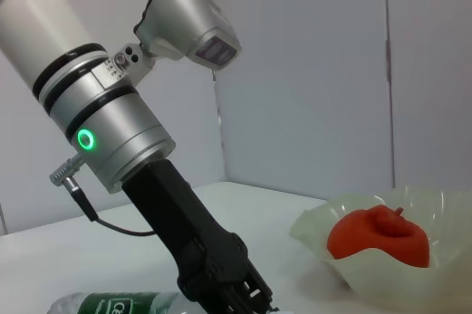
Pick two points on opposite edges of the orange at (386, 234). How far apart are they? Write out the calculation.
Physical size ≈ 8.1 cm
Edge pixels: (332, 229), (427, 238)
Size in the image = √((427 - 332)² + (238 - 229)²) = 95 px
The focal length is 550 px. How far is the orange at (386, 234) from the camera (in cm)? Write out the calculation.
Depth = focal length × physical size / size in the image = 550 × 8.1 / 95 = 46.9 cm
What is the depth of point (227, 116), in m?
0.982
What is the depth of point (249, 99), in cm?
91.1
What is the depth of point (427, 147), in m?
0.630
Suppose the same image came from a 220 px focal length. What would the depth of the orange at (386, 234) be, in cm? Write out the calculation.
Depth = focal length × physical size / size in the image = 220 × 8.1 / 95 = 18.8 cm
